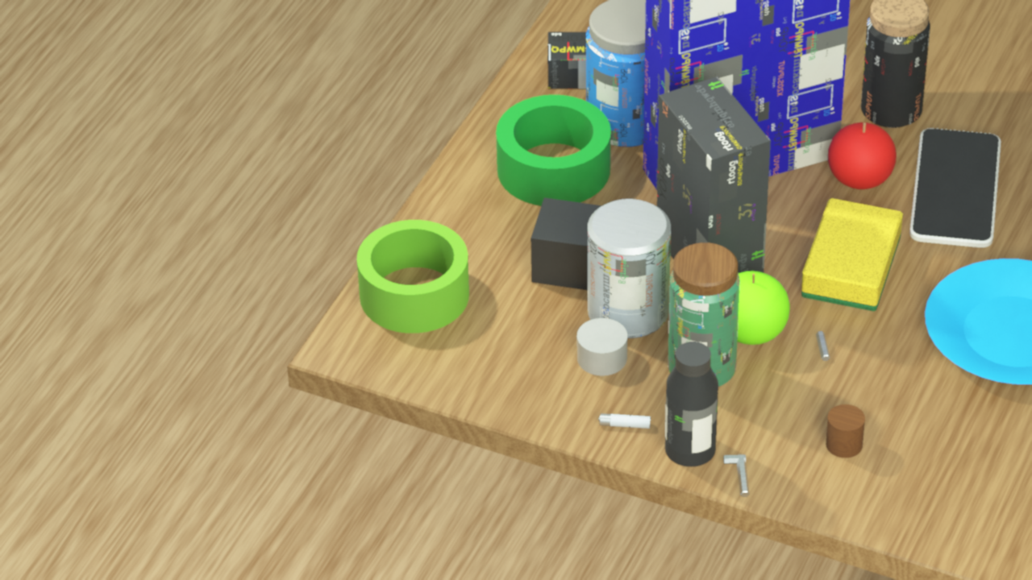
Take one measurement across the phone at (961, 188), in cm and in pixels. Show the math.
Physical size: about 7.6 cm
Endpoints: (915, 184), (996, 191)
Size in the image = sqrt((996 - 915)^2 + (191 - 184)^2) = 81 px
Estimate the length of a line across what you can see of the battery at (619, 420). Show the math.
Physical size: about 4.5 cm
Endpoints: (598, 419), (650, 422)
Size in the image = sqrt((650 - 598)^2 + (422 - 419)^2) = 52 px
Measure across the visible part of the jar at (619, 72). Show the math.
Physical size: about 5.8 cm
Endpoints: (586, 72), (644, 73)
Size in the image = sqrt((644 - 586)^2 + (73 - 72)^2) = 58 px
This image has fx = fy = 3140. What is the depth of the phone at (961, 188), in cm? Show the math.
Distance from the camera = focal length * physical size / size in the image = 3140 * 7.6 / 81 = 294.6 cm
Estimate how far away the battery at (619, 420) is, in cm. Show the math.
Distance from the camera = focal length * physical size / size in the image = 3140 * 4.5 / 52 = 271.7 cm
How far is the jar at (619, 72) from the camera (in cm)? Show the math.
Distance from the camera = focal length * physical size / size in the image = 3140 * 5.8 / 58 = 314.0 cm
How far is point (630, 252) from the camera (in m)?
2.767
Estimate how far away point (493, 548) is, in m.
3.735
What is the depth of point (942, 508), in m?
2.683
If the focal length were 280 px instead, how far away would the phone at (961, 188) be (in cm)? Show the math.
Distance from the camera = focal length * physical size / size in the image = 280 * 7.6 / 81 = 26.3 cm
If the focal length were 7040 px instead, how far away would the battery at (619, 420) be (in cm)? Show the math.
Distance from the camera = focal length * physical size / size in the image = 7040 * 4.5 / 52 = 609.2 cm
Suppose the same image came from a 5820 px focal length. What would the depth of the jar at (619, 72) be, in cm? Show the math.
Distance from the camera = focal length * physical size / size in the image = 5820 * 5.8 / 58 = 582.0 cm
